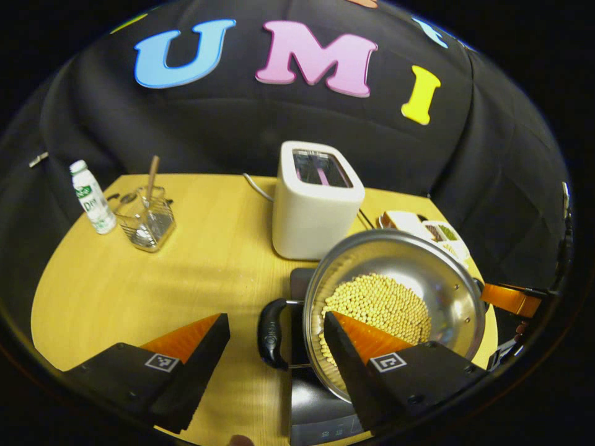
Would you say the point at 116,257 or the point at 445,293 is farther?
the point at 116,257

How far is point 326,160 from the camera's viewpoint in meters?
0.368

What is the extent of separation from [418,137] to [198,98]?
2.617 ft

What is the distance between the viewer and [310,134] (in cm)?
59.7

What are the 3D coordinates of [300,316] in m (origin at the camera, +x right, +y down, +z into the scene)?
(0.006, 0.142, 0.245)

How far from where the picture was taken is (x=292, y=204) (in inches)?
10.53

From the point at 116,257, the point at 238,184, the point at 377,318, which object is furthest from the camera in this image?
the point at 238,184

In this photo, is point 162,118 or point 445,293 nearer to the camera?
point 445,293

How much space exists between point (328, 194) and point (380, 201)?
0.350 meters

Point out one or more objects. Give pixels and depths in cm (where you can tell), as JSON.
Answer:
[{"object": "table", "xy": [127, 285], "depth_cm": 24.0}, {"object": "steel pot", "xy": [426, 266], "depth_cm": 26.0}, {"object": "black induction cooktop", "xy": [313, 403]}]

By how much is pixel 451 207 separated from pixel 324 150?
0.829m

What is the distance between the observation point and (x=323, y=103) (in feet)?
1.693

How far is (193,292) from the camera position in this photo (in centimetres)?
27.2

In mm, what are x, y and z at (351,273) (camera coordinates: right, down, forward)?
(74, 77, 259)

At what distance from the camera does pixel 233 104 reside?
1.590ft

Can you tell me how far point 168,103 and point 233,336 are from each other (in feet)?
2.316

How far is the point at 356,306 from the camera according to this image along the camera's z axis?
0.748ft

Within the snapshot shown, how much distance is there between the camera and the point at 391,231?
0.259m
